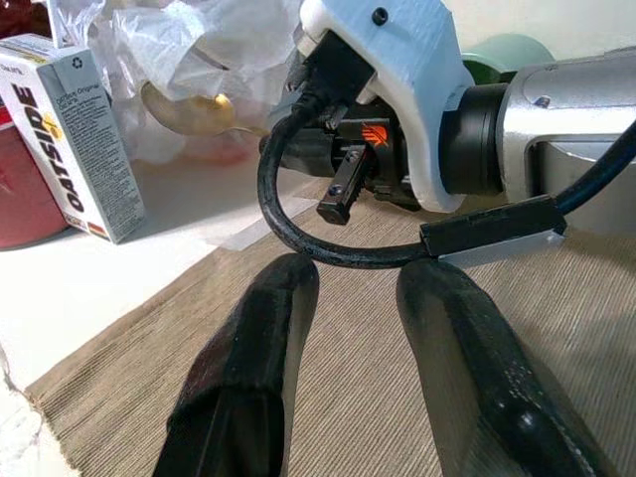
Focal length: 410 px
Distance from camera to the spot at 111,168: does it exceed 40 cm?
Options: Yes | No
No
Distance from camera to the spot at 46,311: does it exceed 11 cm?
Options: No | Yes
Yes
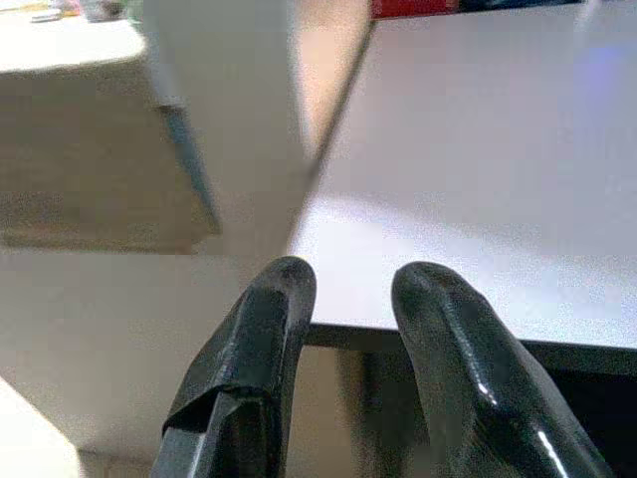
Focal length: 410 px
Distance from camera to the spot at 337,94: does it exceed 30 cm?
Options: No | Yes
Yes
Distance from camera to the spot at 530,232: does it exceed 40 cm?
Options: No | Yes
No
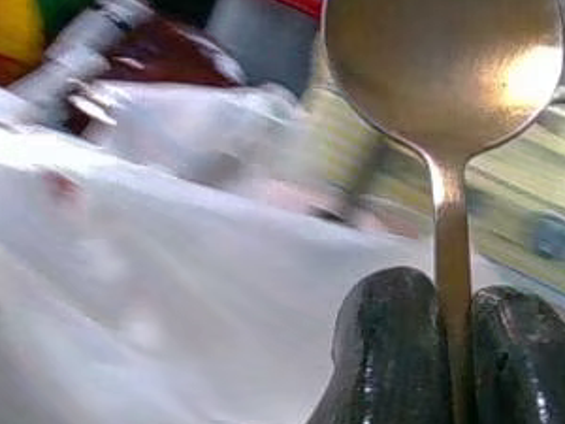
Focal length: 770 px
Distance from camera to the spot at 345,338: does it exceed 3.8 cm?
Options: No | Yes
Yes
Distance from camera to the spot at 63,357: does it exceed 40 cm?
Options: No | Yes
No
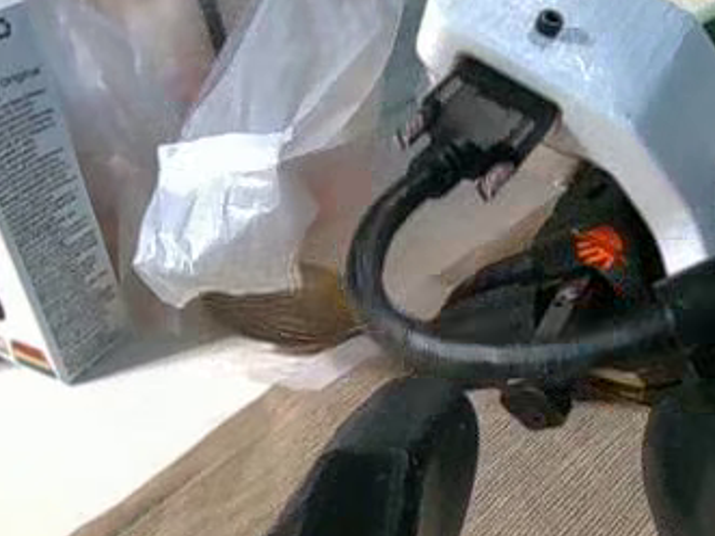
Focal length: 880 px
Distance from camera to the spot at 461,502: does it exceed 20 cm?
Options: No | Yes
No
Distance from camera to the spot at 655,346: does it exceed 30 cm?
Options: Yes | No
No
